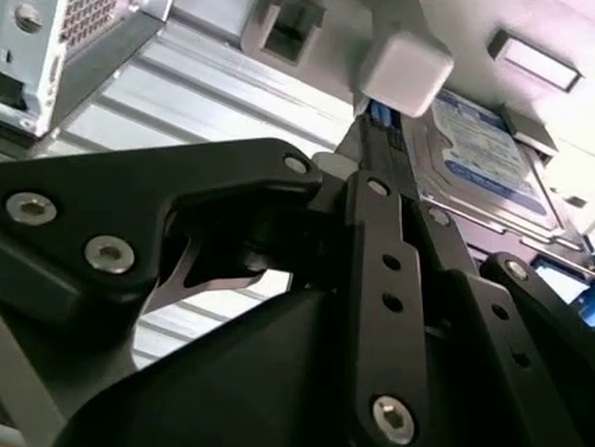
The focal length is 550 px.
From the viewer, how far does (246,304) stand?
483 mm

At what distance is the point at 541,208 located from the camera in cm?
26.2

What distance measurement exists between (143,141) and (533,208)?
271 millimetres

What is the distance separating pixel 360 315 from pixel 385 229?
0.030m

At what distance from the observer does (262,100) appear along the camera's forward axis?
0.373 meters

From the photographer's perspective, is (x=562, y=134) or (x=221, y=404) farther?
(x=562, y=134)

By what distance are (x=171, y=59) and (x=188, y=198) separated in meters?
0.294

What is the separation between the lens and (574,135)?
36.5 centimetres

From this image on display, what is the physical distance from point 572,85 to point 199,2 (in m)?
0.237

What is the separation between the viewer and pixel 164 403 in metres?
0.064

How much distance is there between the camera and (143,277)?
0.076 metres

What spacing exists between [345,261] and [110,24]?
24.2 centimetres

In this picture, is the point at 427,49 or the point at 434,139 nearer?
the point at 427,49

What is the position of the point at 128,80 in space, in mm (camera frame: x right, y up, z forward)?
(-114, 97, 373)

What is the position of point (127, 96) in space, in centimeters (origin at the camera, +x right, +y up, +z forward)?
(-11.7, 8.7, 38.1)

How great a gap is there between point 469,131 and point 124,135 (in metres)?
0.242

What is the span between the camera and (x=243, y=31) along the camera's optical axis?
0.341 metres

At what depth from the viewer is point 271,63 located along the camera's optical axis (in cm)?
35.2

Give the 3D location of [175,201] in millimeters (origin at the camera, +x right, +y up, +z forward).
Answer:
(-20, 4, 92)

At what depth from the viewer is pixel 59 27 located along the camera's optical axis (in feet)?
0.590

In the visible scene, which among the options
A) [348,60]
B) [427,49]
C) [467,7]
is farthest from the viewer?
[348,60]

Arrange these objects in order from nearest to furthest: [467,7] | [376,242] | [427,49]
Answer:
[376,242], [427,49], [467,7]

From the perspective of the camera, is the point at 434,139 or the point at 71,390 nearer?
the point at 71,390
